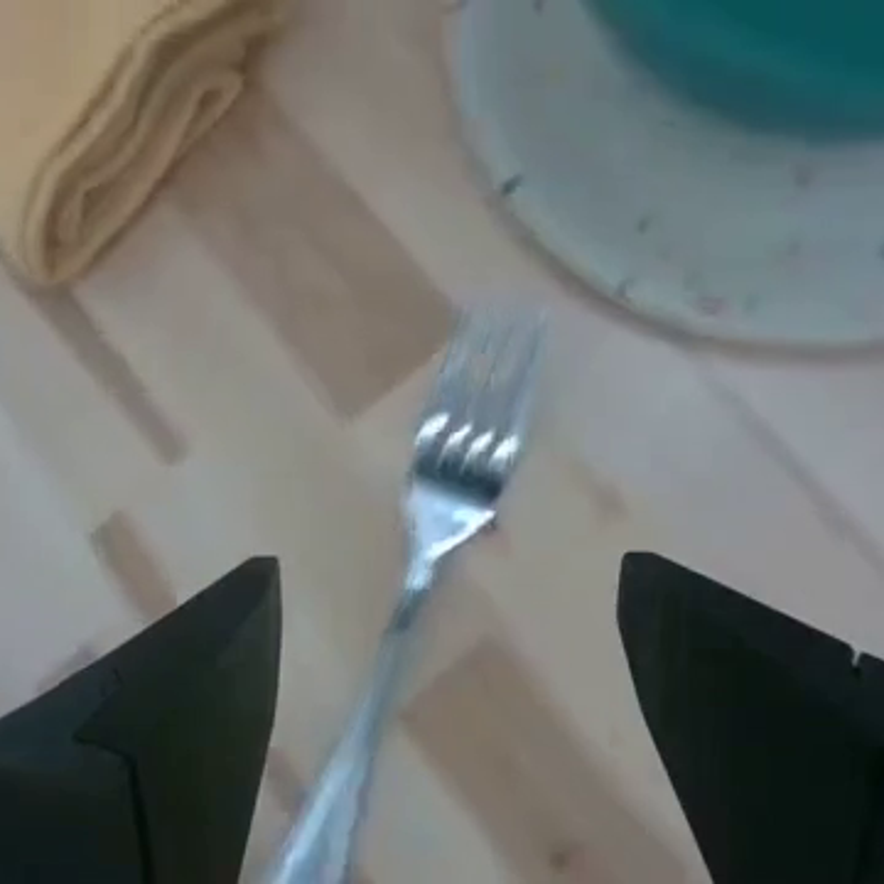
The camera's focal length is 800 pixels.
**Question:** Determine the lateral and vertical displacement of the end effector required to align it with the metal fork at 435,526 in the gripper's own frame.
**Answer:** Right: 0.7 centimetres, down: 4.9 centimetres

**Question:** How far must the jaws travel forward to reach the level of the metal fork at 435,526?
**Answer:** Around 11.6 centimetres

